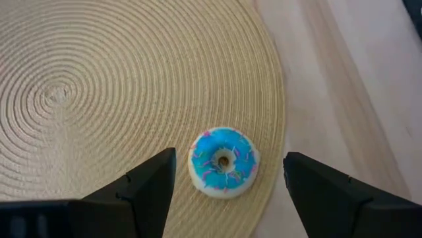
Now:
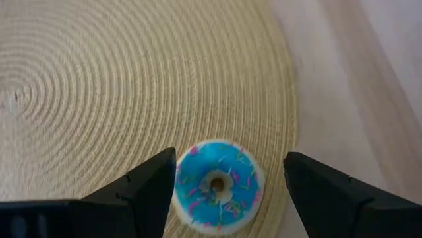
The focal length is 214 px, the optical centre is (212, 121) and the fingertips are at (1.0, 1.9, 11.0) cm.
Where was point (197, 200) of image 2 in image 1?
[209, 170]
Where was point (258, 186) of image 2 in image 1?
[254, 161]
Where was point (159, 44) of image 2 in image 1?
[178, 53]
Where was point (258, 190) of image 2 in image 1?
[254, 163]
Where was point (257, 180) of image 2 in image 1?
[254, 156]
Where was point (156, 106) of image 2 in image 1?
[176, 102]
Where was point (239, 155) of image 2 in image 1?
[240, 138]
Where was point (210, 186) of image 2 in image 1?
[218, 161]
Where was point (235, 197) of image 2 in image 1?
[237, 168]
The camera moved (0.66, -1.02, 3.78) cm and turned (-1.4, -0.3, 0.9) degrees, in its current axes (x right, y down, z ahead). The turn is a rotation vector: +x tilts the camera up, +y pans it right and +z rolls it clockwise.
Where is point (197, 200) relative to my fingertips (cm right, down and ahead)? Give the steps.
Same point in image 1: (209, 170)
Lens distortion: small
Without the rotation = (209, 170) rotated by (1.4, 0.3, -0.9) degrees = (211, 165)
Disparity in y = 165 - 200 = -35 px
Pixels from centre = 165 - 121 = 44 px
Depth = (focal length * move down - pixels from centre * move ahead) / disparity = (214 * (-1.02) - 44 * 3.78) / (-35) = (-218.28 - 166.32) / (-35) = -384.6 / (-35) = 11.0 cm
Right of the camera = (x - centre x) * depth / focal length = (197 - 212) * 11.0 / 214 = -0.8 cm
Down from the camera = (y - centre y) * depth / focal length = (200 - 121) * 11.0 / 214 = 4.1 cm
Offset = (right, down, depth) - fingertips = (-0.8, 4.1, 11.0) - (1.0, 1.9, 11.0) = (-1.8, 2.2, 0.0) cm
Between the fingers? no
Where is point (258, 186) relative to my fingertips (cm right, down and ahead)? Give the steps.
Same point in image 1: (254, 161)
Lens distortion: small
Without the rotation = (254, 161) rotated by (1.4, 0.3, -0.9) degrees = (256, 155)
Disparity in y = 155 - 186 = -31 px
Pixels from centre = 155 - 121 = 34 px
Depth = (focal length * move down - pixels from centre * move ahead) / disparity = (214 * (-1.02) - 34 * 3.78) / (-31) = (-218.28 - 128.52) / (-31) = -346.8 / (-31) = 11.2 cm
Right of the camera = (x - centre x) * depth / focal length = (258 - 212) * 11.2 / 214 = 2.4 cm
Down from the camera = (y - centre y) * depth / focal length = (186 - 121) * 11.2 / 214 = 3.4 cm
Offset = (right, down, depth) - fingertips = (2.4, 3.4, 11.2) - (1.0, 1.9, 11.0) = (1.4, 1.5, 0.2) cm
Between the fingers? maybe
